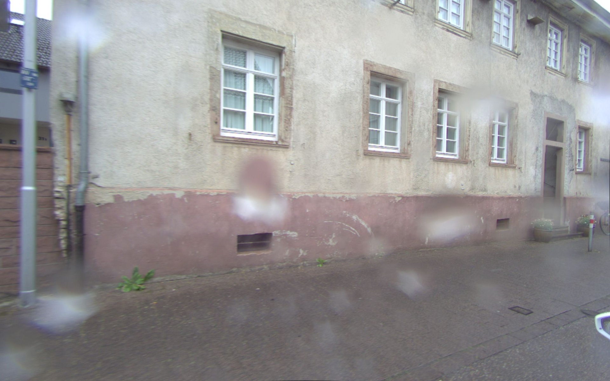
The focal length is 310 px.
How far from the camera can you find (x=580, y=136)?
36.9 ft

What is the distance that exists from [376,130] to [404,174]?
1.07 m

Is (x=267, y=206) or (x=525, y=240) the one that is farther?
(x=525, y=240)

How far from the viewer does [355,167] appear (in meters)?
5.93

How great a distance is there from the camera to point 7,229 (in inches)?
139

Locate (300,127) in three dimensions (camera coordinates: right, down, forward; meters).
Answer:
(-0.12, -1.06, 5.32)

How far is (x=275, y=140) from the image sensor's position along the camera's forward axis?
5253 mm

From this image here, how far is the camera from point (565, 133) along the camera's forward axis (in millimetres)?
10269

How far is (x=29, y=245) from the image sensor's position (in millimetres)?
3541

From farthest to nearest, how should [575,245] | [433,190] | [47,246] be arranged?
[575,245] → [433,190] → [47,246]

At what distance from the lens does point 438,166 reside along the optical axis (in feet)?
23.4

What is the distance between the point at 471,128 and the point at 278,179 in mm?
5333

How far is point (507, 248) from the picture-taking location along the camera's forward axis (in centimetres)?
741

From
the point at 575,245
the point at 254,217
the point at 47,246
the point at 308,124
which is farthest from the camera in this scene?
the point at 575,245

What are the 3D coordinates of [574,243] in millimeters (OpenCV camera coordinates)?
(6757, 1237, 7898)

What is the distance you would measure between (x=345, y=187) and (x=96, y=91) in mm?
4024

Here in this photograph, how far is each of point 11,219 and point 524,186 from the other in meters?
11.0

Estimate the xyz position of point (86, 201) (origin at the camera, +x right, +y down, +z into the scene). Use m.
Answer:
(-2.70, 0.10, 3.82)

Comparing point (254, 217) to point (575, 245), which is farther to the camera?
point (575, 245)

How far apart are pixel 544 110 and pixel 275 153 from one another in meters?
9.15

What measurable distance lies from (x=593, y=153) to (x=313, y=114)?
12.0 m

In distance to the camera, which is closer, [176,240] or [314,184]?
[176,240]

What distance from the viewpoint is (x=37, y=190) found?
3.67m
